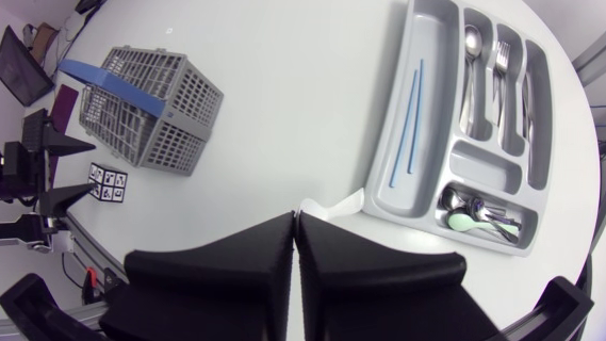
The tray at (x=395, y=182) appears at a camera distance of 29.8 cm.
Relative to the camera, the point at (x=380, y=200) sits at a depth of 29.9 cm.
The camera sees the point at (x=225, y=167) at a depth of 34.4 cm.
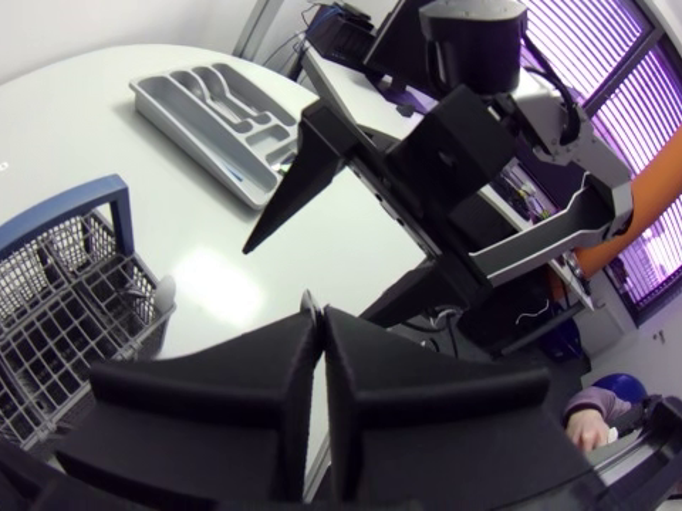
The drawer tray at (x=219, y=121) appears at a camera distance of 51.2 cm.
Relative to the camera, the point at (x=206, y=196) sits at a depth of 47.2 cm.
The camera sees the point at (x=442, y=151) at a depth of 14.3 cm.
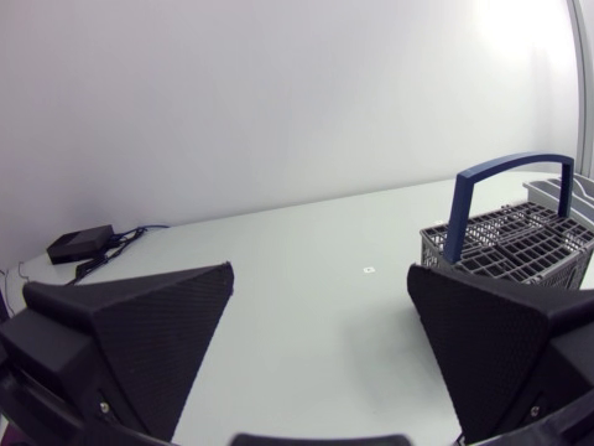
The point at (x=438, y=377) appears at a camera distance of 24.8 cm.
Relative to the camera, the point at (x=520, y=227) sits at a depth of 27.0 cm.
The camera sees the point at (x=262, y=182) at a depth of 78.4 cm.
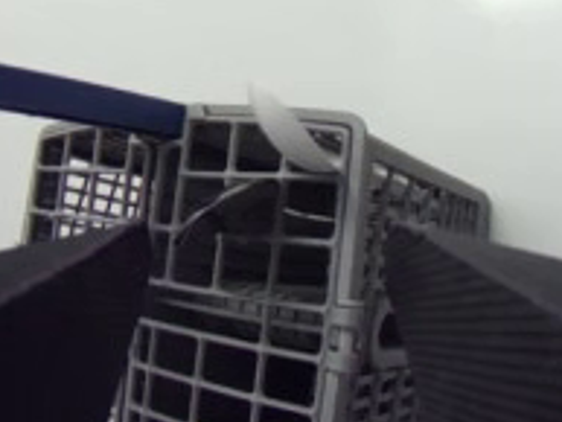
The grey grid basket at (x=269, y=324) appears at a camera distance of 18.1 cm.
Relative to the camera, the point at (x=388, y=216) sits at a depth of 18.9 cm.
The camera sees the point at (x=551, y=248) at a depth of 25.0 cm.
